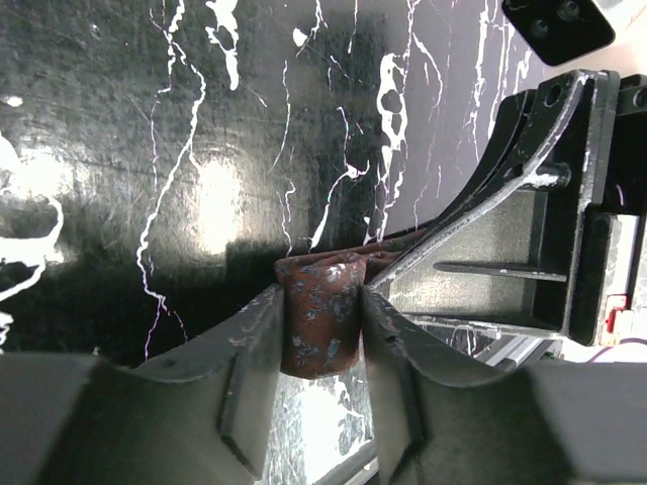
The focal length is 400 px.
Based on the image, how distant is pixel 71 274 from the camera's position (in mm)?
101

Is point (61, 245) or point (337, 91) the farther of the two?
point (337, 91)

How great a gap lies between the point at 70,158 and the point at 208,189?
0.039m

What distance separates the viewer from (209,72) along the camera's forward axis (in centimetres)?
11.9

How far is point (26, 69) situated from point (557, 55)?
7.90 inches

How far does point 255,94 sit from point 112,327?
3.37 inches

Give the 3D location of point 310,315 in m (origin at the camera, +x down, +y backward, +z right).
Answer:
(0.023, -0.133, -0.005)

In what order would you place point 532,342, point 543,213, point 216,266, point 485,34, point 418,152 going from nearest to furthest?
point 216,266
point 543,213
point 418,152
point 485,34
point 532,342

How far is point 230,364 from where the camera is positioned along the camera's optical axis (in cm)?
7.7

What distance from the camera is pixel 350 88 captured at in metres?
0.165

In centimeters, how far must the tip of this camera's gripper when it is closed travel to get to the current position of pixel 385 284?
2.7

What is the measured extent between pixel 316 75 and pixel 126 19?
7.0 cm

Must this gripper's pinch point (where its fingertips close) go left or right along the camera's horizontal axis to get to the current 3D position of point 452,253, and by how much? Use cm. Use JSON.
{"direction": "right", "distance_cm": 5.2}

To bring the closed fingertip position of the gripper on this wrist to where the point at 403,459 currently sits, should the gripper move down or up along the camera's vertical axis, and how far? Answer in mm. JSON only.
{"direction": "down", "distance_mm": 18}

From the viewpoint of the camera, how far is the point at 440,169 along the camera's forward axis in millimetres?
231

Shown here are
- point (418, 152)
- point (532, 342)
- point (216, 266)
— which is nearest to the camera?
point (216, 266)

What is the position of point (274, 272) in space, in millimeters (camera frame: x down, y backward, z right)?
(10, -146, -19)

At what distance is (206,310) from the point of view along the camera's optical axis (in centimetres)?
13.2

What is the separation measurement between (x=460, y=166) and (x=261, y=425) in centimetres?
20.4

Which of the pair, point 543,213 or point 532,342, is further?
point 532,342

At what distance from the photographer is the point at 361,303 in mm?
141

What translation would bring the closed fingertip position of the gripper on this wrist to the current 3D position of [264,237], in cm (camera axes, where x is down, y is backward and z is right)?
(-2.2, 0.5, -2.0)

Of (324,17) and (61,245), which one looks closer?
(61,245)

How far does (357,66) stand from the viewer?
0.546 feet

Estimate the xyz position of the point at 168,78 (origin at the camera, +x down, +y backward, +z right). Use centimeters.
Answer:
(-4.8, -11.1, -4.4)

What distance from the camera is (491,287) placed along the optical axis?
0.160 meters

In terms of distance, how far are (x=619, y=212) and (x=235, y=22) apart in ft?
0.489
